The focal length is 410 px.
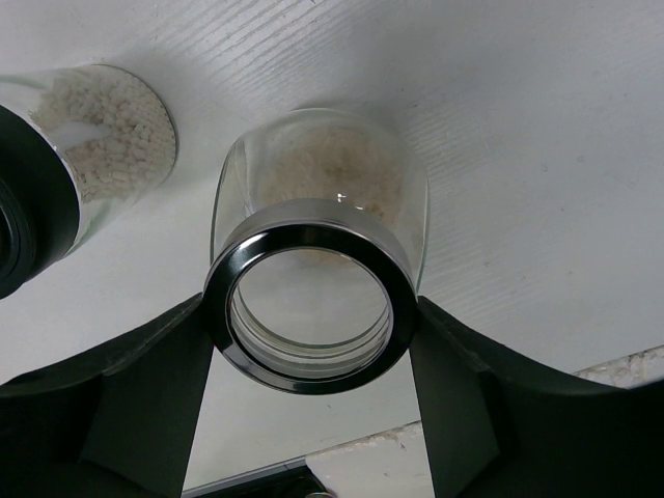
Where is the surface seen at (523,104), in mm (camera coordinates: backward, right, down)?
(-189, 92, -71)

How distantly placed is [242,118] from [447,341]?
6.00 inches

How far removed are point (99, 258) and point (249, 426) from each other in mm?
165

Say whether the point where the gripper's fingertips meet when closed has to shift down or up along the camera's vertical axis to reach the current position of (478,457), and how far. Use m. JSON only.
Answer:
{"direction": "down", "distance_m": 0.022}

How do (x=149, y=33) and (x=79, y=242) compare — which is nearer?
(x=79, y=242)

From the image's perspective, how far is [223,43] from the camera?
0.600 ft

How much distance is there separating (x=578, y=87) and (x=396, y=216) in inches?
3.97

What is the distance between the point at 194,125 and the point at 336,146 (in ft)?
0.238

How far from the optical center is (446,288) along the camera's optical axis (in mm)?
240

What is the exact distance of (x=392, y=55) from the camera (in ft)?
0.597

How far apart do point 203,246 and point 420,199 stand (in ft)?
0.409

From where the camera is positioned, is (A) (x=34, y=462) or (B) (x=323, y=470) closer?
(A) (x=34, y=462)

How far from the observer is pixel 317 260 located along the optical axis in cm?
23.2

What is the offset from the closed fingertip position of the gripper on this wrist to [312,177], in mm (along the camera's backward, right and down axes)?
(-41, -1, -53)

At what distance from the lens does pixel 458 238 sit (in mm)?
224

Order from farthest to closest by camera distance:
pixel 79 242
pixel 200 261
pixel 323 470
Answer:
pixel 323 470, pixel 200 261, pixel 79 242

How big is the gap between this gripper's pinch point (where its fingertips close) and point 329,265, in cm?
8.4

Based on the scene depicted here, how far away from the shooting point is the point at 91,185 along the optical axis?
0.451 ft

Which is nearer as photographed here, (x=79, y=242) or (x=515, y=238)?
(x=79, y=242)

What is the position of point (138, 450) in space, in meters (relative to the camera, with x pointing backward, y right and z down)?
(-0.090, -0.042, 0.044)

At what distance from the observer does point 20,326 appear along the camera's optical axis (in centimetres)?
27.2

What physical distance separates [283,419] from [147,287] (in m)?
0.140

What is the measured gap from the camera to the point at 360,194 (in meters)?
0.193

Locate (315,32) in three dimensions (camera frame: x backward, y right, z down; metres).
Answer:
(-0.179, -0.005, -0.099)

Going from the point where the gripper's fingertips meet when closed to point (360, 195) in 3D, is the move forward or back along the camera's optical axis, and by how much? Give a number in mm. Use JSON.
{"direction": "forward", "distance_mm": 44}

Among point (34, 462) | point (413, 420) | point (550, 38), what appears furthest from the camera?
point (413, 420)

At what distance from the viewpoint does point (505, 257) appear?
228 mm
